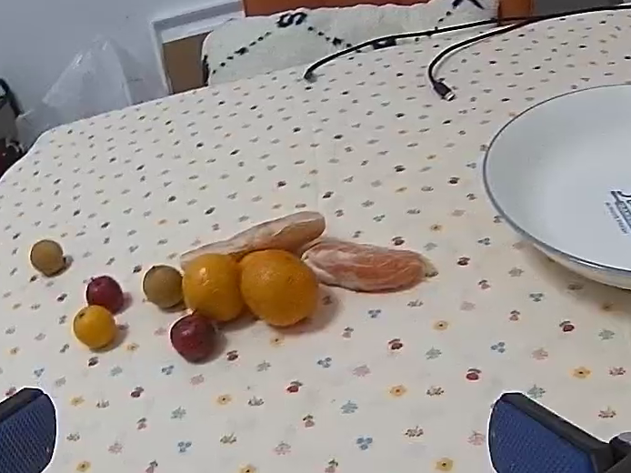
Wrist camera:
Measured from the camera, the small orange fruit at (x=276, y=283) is 36.0 centimeters away.
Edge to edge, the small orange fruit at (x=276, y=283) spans 4.2 centimeters.
